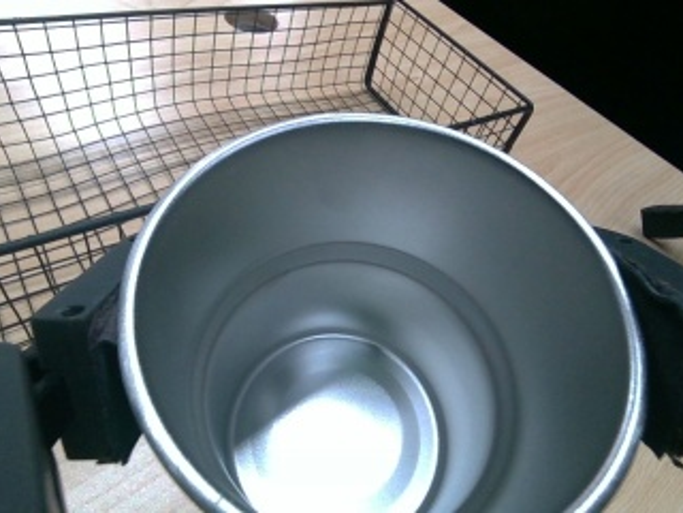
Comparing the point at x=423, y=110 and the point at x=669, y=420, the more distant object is the point at x=423, y=110.
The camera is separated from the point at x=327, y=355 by five inches.
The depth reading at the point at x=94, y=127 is twelve inches.
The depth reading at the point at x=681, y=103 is twenty-five inches.
